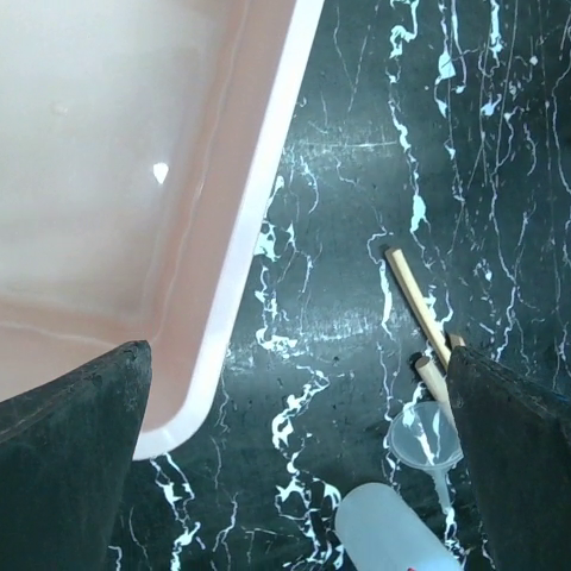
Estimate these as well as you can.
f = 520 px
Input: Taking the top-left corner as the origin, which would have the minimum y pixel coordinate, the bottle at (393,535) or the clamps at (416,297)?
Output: the clamps
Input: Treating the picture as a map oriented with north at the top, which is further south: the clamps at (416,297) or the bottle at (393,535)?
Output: the bottle
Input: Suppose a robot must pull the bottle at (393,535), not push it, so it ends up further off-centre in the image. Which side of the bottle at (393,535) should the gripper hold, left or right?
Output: right
